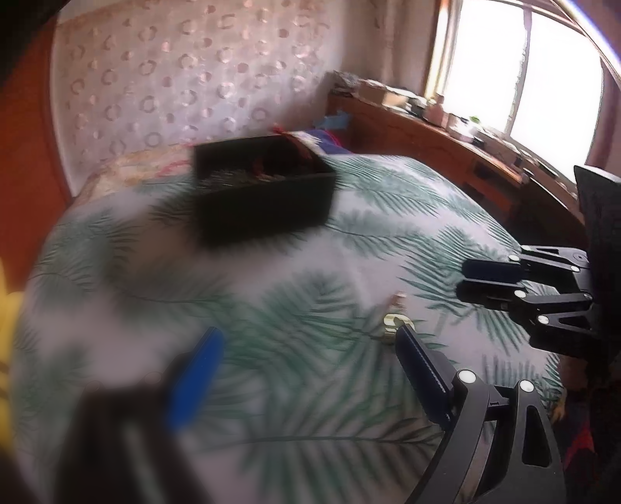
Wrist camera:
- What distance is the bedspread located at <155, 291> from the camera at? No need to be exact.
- 0.16 metres
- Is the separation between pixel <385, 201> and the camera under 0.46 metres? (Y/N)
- Y
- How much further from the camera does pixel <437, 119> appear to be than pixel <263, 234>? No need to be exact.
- 1.03 metres
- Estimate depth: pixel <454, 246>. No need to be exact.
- 0.24 metres
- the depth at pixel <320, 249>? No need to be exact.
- 0.21 metres
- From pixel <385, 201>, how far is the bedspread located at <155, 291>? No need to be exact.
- 0.27 metres
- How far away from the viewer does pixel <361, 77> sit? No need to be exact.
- 1.65 metres
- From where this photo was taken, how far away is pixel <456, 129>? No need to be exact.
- 1.08 metres
